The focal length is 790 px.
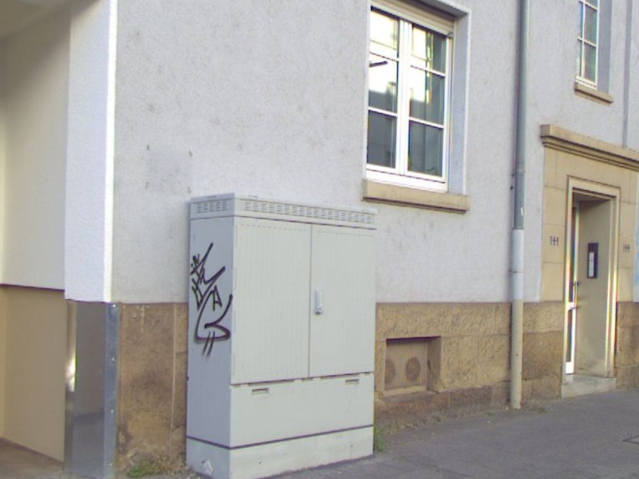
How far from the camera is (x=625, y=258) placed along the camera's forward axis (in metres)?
10.3

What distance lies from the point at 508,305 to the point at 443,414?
1487 mm

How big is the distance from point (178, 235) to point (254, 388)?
1.15 m

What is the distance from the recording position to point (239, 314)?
16.7ft

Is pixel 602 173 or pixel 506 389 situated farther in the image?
pixel 602 173

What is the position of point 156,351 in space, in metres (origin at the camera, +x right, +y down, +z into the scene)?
(-1.10, 0.73, 5.26)

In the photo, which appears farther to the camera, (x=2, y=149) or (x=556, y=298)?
(x=556, y=298)

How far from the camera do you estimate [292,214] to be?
215 inches

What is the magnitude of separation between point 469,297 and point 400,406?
139cm

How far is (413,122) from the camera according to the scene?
822 cm

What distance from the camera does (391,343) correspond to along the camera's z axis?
23.7 ft

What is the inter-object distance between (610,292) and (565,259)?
4.41ft

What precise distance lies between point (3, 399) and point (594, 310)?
287 inches

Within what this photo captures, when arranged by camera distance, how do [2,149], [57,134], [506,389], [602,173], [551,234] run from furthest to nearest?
[602,173] > [551,234] > [506,389] > [2,149] > [57,134]

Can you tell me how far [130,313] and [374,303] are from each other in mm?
2408

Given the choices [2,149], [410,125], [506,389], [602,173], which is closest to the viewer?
[2,149]

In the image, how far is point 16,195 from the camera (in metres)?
6.09

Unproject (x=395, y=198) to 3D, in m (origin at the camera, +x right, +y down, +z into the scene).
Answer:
(0.68, -0.34, 7.05)

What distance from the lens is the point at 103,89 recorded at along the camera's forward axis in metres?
5.13

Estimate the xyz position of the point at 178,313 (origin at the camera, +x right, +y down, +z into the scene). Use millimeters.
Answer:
(-965, 492, 5395)

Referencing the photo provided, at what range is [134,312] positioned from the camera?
5.16m

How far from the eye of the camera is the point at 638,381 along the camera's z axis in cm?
1048

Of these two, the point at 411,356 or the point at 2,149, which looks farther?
the point at 411,356
